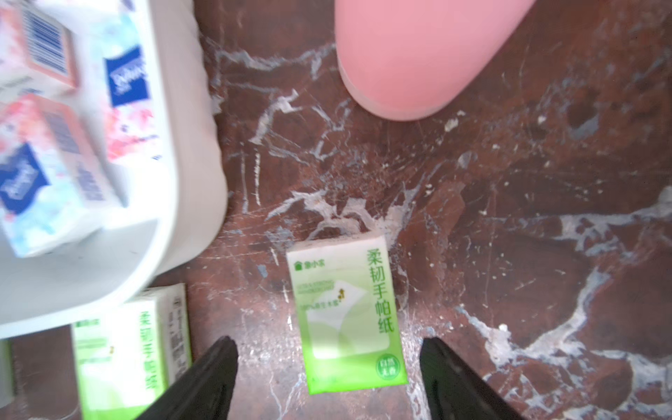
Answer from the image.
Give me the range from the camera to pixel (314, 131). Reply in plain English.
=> Maybe 15.3 cm.
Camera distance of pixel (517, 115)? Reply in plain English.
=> 14.3 cm.
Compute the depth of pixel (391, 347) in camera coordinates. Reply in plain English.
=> Pixel (391, 347) sits about 12.0 cm away.
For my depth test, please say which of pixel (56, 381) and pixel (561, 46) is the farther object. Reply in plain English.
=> Looks like pixel (56, 381).
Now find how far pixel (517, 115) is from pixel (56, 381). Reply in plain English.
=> Around 35.1 cm.
